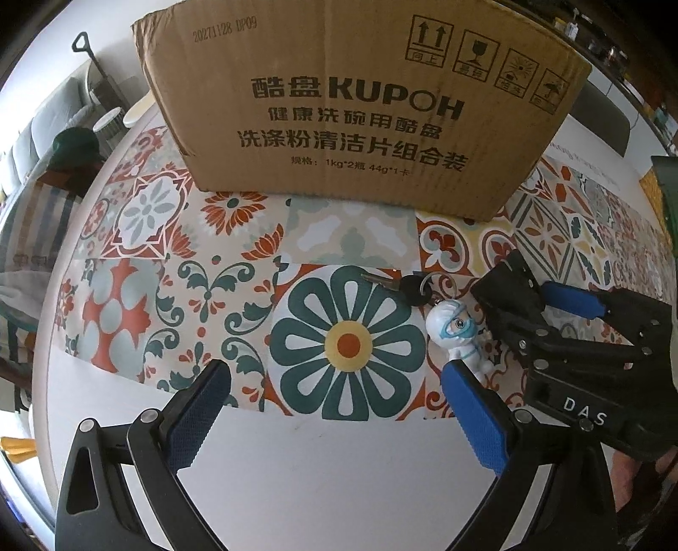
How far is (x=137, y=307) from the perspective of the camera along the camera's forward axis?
149mm

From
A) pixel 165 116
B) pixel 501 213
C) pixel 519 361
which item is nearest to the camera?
pixel 165 116

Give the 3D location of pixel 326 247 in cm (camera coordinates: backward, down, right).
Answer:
(-16.8, -2.7, -0.6)

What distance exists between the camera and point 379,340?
0.15m

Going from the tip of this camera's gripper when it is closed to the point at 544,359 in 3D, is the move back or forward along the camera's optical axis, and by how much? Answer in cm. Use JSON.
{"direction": "back", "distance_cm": 4.7}

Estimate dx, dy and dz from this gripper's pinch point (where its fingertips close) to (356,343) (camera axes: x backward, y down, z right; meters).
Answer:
(-0.015, -0.003, 0.012)

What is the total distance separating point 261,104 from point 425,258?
0.14m

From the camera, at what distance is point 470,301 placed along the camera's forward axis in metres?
0.16

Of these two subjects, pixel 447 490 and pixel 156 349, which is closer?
pixel 447 490

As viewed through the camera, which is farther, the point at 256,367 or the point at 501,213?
the point at 501,213

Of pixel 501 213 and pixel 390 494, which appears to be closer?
pixel 390 494

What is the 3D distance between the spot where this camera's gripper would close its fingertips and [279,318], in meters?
0.04

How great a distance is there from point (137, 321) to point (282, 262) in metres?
0.12

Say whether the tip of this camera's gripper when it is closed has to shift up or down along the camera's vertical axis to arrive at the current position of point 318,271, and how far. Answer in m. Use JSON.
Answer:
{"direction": "up", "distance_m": 0.045}

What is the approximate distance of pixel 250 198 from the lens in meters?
0.18

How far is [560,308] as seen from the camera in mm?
140

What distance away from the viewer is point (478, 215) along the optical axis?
167 millimetres

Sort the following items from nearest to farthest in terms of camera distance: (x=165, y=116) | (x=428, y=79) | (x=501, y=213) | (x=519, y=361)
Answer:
1. (x=428, y=79)
2. (x=165, y=116)
3. (x=519, y=361)
4. (x=501, y=213)

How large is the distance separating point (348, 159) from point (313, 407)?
14.3 centimetres

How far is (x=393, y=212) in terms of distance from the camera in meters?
0.18

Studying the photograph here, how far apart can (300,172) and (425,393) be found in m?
0.15

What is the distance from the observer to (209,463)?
11.7cm

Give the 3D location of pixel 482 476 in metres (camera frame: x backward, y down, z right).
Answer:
(-0.115, 0.121, 0.094)

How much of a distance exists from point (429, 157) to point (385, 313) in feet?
0.31

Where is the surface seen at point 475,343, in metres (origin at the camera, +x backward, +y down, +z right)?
(-0.126, 0.030, 0.076)

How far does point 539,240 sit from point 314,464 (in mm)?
245

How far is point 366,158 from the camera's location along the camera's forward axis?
138 millimetres
